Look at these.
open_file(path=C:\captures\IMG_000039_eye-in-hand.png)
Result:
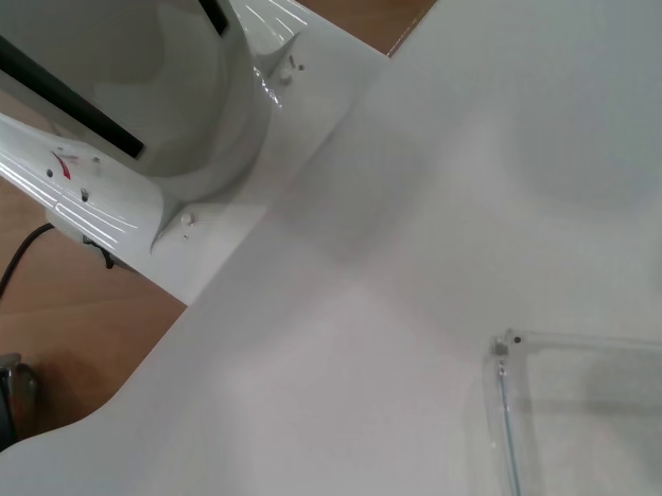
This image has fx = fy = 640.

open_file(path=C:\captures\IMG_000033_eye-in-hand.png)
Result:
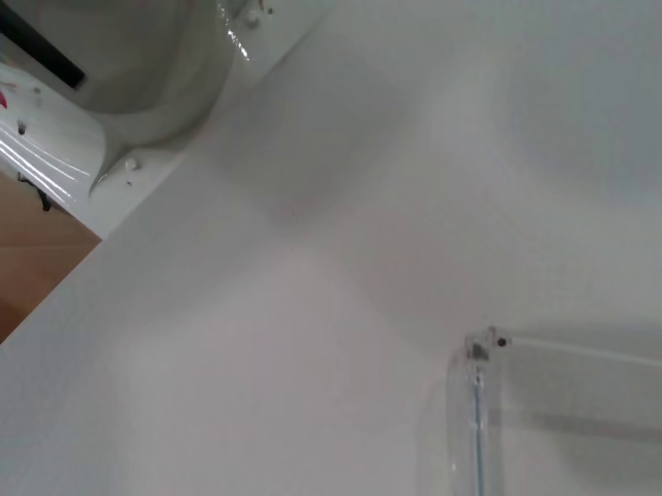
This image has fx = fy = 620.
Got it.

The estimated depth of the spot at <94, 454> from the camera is 8.5 inches.
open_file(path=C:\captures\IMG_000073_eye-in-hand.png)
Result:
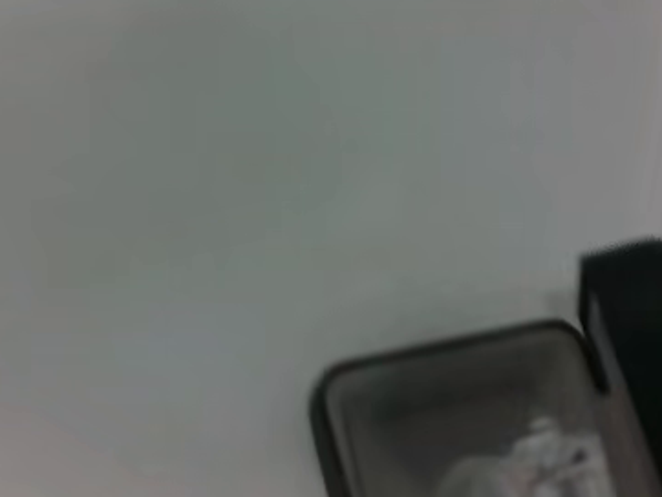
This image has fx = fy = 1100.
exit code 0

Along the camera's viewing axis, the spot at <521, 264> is 11.2 inches out.
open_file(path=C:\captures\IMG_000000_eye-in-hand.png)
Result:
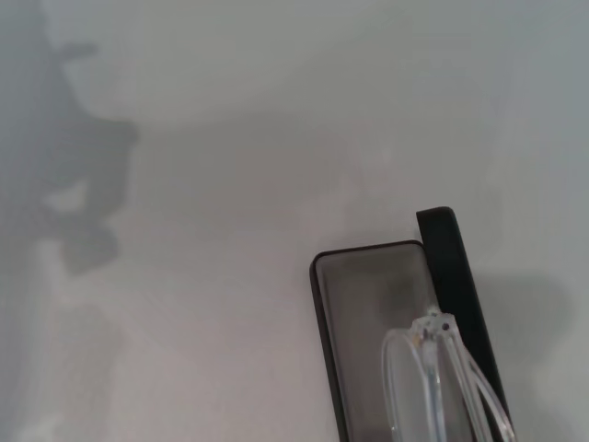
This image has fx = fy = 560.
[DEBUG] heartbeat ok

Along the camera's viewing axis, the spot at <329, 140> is 13.5 inches out.
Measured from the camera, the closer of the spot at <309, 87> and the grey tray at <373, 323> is the grey tray at <373, 323>.
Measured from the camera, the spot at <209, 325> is 12.0 inches away.
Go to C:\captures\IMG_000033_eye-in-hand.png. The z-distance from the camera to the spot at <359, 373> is 8.6 inches.
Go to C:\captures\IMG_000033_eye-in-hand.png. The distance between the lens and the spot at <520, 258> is 8.7 inches.
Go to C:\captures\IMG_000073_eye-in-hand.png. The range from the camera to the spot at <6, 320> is 10.1 inches.
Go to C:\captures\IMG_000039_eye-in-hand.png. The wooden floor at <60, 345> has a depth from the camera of 28.4 inches.
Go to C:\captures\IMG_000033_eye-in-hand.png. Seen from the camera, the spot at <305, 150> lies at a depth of 8.7 inches.
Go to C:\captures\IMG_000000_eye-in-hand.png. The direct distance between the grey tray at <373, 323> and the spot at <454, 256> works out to 2.7 inches.
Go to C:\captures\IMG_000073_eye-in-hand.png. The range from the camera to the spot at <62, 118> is 10.8 inches.
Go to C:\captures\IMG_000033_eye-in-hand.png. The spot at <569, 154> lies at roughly 8.7 inches from the camera.
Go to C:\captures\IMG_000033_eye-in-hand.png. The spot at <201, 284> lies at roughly 8.6 inches from the camera.
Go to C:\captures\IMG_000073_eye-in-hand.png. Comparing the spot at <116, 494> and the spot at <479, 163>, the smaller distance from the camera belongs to the spot at <116, 494>.
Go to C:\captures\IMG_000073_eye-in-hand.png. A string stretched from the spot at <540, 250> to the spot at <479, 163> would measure 1.1 inches.
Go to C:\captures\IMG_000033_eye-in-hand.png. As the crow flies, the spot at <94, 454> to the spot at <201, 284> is 2.7 inches.
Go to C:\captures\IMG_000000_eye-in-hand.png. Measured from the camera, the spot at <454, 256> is 9.7 inches away.
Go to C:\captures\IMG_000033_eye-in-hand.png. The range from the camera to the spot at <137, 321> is 8.6 inches.
